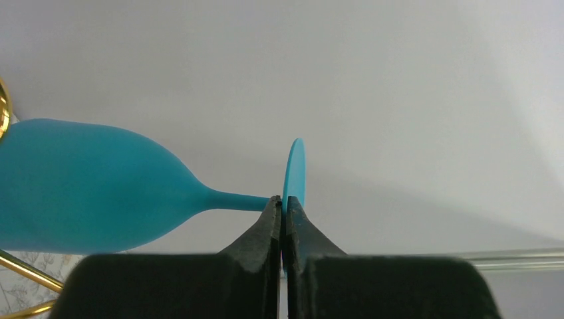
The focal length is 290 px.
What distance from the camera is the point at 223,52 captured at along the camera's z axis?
0.338m

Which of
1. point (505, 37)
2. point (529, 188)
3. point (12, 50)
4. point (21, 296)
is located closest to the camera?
point (505, 37)

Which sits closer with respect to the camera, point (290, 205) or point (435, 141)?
point (290, 205)

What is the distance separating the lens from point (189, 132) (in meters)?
0.413

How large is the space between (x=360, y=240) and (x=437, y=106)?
296 mm

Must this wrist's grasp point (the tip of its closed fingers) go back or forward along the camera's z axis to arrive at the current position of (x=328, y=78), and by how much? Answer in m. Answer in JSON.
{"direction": "forward", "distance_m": 0.204}

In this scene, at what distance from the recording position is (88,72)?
36.2cm

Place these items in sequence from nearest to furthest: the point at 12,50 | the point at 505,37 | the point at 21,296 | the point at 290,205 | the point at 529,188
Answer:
the point at 290,205 → the point at 505,37 → the point at 12,50 → the point at 21,296 → the point at 529,188

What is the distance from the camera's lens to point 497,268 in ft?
1.789

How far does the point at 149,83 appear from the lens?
1.206 feet

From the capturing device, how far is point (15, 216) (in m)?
0.139

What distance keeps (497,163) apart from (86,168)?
1.672ft

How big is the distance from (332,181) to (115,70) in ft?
1.117

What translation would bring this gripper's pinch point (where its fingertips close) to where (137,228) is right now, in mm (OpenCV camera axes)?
(-77, 16, 1)

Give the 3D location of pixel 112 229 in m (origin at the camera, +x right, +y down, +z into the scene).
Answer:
(-0.089, 0.034, 0.146)

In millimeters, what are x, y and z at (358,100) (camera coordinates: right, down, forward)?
(96, -80, 371)

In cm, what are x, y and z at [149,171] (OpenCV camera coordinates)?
(-7.1, 0.4, 15.1)

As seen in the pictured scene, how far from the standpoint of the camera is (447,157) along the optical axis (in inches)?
16.73

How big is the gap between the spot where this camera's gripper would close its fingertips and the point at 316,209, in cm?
36.4

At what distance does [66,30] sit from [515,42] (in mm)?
513

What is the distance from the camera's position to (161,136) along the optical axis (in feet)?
1.378

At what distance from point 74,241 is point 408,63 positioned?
13.99 inches

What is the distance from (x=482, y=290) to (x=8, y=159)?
194 mm

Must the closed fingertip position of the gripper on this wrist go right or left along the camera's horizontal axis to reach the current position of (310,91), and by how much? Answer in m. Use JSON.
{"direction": "right", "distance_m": 0.033}

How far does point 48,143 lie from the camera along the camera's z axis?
0.486 feet

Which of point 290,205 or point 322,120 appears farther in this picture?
point 322,120

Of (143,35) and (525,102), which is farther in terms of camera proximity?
(525,102)
